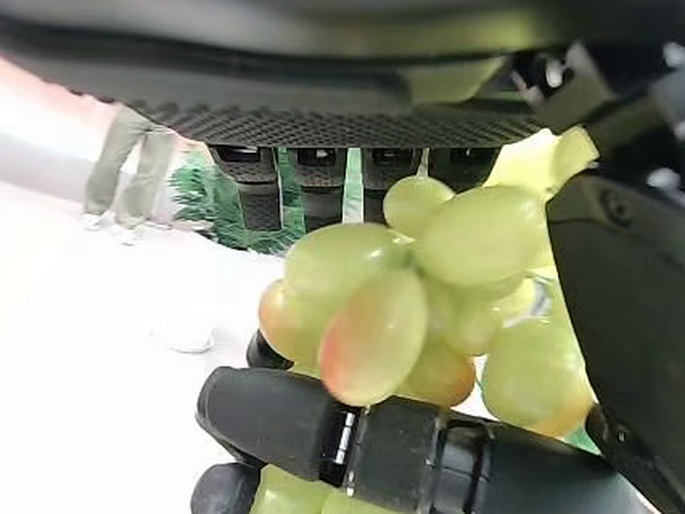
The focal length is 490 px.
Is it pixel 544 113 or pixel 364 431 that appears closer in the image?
pixel 544 113

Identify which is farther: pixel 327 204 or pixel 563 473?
pixel 327 204

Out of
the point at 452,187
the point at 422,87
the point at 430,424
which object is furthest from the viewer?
the point at 452,187

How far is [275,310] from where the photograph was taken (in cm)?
12.7

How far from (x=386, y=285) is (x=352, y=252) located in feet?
0.046

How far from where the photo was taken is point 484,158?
126mm

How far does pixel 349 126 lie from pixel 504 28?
2.6 centimetres

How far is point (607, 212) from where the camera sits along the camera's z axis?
6.1cm

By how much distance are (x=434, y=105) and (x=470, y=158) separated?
6.5 cm

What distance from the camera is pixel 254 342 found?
16.0 centimetres

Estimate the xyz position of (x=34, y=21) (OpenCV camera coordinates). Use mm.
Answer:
(-32, -24, 53)

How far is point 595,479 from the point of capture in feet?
0.321

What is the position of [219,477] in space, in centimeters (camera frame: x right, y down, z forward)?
(-3.2, 5.8, 12.5)

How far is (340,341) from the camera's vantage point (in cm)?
9.7

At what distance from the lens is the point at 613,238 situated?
62mm

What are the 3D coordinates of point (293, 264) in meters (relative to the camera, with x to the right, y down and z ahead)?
(-0.012, 0.002, 0.119)

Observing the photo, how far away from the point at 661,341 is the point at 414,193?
0.075m

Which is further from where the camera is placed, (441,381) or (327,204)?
(327,204)

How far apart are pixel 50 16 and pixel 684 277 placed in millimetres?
74

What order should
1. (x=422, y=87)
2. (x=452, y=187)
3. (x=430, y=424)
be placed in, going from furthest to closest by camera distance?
(x=452, y=187) > (x=430, y=424) > (x=422, y=87)

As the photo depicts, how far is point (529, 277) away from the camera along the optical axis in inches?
4.08

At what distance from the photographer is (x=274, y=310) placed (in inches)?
4.99
